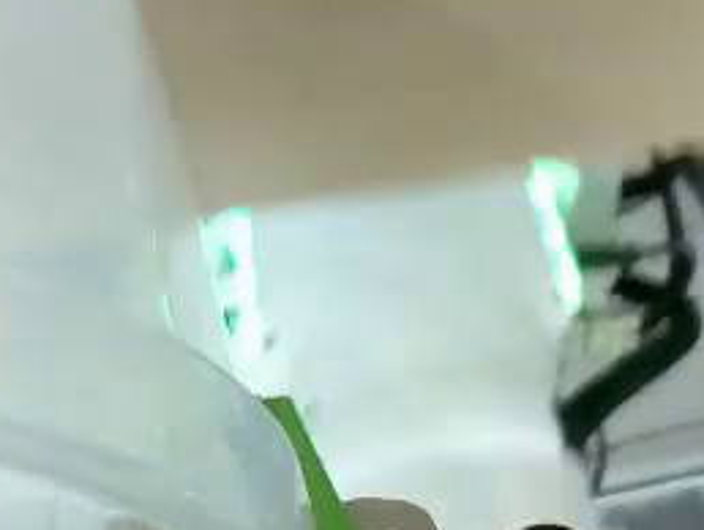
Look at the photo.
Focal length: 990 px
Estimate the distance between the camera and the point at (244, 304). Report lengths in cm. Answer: 42.8 cm
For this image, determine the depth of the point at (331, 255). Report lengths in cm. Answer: 40.8 cm
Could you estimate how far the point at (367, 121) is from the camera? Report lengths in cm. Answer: 25.7 cm
